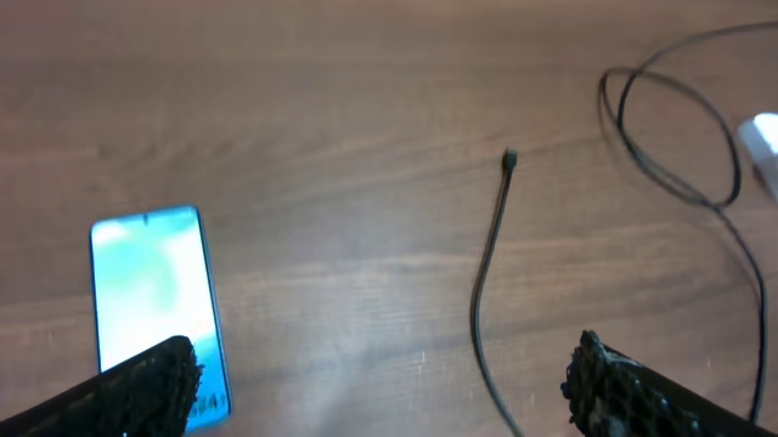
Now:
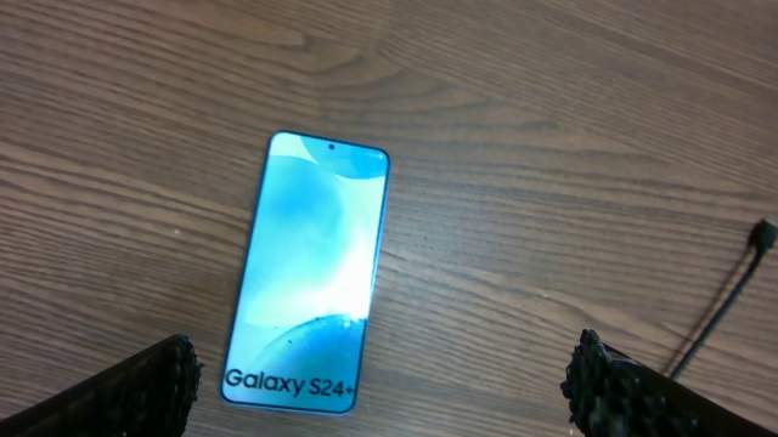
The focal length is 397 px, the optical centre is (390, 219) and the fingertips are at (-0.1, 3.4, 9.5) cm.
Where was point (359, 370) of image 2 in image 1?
[226, 381]
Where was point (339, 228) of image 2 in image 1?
[170, 278]
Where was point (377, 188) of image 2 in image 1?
[194, 235]
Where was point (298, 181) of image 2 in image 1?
[124, 255]
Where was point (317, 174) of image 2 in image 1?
[139, 242]
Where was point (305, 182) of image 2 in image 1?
[130, 253]
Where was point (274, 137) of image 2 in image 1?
[93, 229]
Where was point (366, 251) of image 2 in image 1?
[199, 287]
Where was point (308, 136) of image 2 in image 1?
[122, 216]
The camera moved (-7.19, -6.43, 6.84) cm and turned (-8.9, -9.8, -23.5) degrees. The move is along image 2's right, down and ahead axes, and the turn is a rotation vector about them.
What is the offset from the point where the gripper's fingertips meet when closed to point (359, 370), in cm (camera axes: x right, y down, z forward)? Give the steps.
In image 1: (226, 381)
Lens distortion: small
Without the rotation = (226, 381) rotated by (8.9, 9.8, 23.5) degrees = (270, 250)
Disparity in y = 250 - 370 = -120 px
Pixels from centre = 250 - 219 = 31 px
Depth = (focal length · move down - pixels from centre · move ahead) / disparity = (397 · (-6.43) - 31 · 6.84) / (-120) = (-2552.71 - 212.04) / (-120) = -2764.75 / (-120) = 23.0 cm
Right of the camera = (x - centre x) · depth / focal length = (359 - 390) · 23.0 / 397 = -1.8 cm
Down from the camera = (y - centre y) · depth / focal length = (370 - 219) · 23.0 / 397 = 8.7 cm
From the fingertips = (right, down, depth) - fingertips = (-1.8, 8.7, 23.0) - (-0.1, 3.4, 9.5) = (-1.7, 5.3, 13.5) cm
Between the fingers? no
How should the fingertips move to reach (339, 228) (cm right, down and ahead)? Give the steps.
In image 1: (170, 278)
Lens distortion: small
Without the rotation = (170, 278) rotated by (8.9, 9.8, 23.5) degrees = (257, 143)
Disparity in y = 143 - 228 = -85 px
Pixels from centre = 143 - 219 = -76 px
Depth = (focal length · move down - pixels from centre · move ahead) / disparity = (397 · (-6.43) - (-76) · 6.84) / (-85) = (-2552.71 - (-519.84)) / (-85) = -2032.87 / (-85) = 23.9 cm
Right of the camera = (x - centre x) · depth / focal length = (339 - 390) · 23.9 / 397 = -3.1 cm
Down from the camera = (y - centre y) · depth / focal length = (228 - 219) · 23.9 / 397 = 0.5 cm
From the fingertips = (right, down, depth) - fingertips = (-3.1, 0.5, 23.9) - (-0.1, 3.4, 9.5) = (-3.0, -2.9, 14.4) cm
Between the fingers? no
